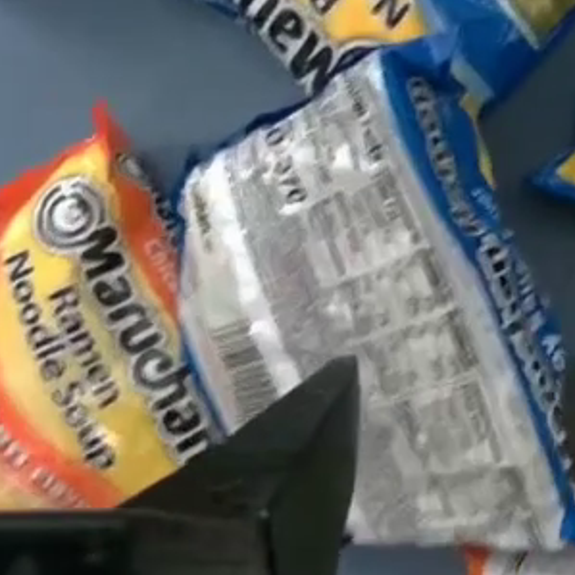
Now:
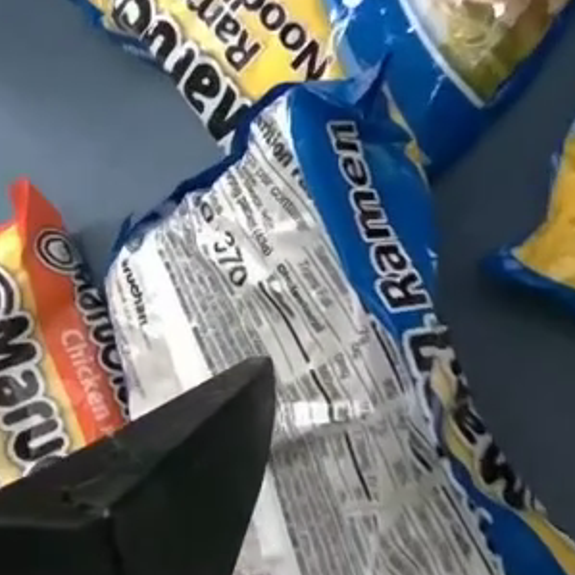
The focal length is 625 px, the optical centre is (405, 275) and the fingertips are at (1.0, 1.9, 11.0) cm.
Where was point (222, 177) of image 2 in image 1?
[295, 115]
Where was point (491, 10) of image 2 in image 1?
out of view
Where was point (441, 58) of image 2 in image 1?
[506, 4]
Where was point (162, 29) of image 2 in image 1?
out of view
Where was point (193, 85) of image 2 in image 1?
[277, 29]
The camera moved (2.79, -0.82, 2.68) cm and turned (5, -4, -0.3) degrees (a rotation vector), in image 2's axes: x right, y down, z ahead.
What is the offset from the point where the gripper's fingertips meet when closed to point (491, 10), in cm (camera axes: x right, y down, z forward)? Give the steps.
In image 1: out of view, so can't triangulate
Estimated depth ≈ 12.8 cm
Right of the camera = (x - centre x) · depth / focal length = (491 - 405) · 12.8 / 625 = 1.8 cm
Down from the camera = (y - centre y) · depth / focal length = (10 - 275) · 12.8 / 625 = -5.4 cm
Offset = (right, down, depth) - fingertips = (1.8, -5.4, 12.8) - (1.0, 1.9, 11.0) = (0.8, -7.3, 1.8) cm
Is that point where the fingertips would close? no
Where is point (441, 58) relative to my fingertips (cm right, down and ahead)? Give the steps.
In image 1: (506, 4)
Lens distortion: small
With the camera's turn undone = (506, 4) rotated by (-5, 4, 0.3) degrees = (549, 64)
Disparity in x = 549 - 441 = 108 px
Pixels from centre = 549 - 405 = 144 px
Depth = (focal length · move right - pixels from centre · move ahead) / disparity = (625 · 2.79 - 144 · 2.68) / 108 = (1743.75 - 385.92) / 108 = 1357.83 / 108 = 12.6 cm
Right of the camera = (x - centre x) · depth / focal length = (441 - 405) · 12.6 / 625 = 0.7 cm
Down from the camera = (y - centre y) · depth / focal length = (58 - 275) · 12.6 / 625 = -4.4 cm
Offset = (right, down, depth) - fingertips = (0.7, -4.4, 12.6) - (1.0, 1.9, 11.0) = (-0.3, -6.3, 1.6) cm
Is that point where the fingertips would close? no
